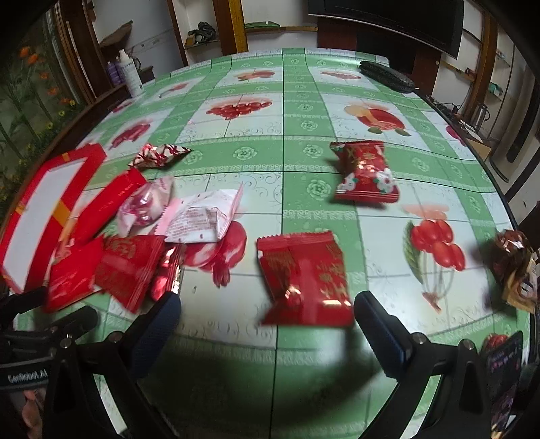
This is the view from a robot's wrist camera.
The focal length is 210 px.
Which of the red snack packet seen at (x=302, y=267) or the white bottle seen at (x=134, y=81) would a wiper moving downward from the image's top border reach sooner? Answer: The white bottle
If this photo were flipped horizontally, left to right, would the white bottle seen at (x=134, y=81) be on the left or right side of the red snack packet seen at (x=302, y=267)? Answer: Right
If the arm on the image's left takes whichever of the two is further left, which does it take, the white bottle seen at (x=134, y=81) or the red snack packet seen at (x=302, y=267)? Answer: The white bottle
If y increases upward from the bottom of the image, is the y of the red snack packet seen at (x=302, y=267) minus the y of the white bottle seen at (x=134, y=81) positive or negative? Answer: Negative
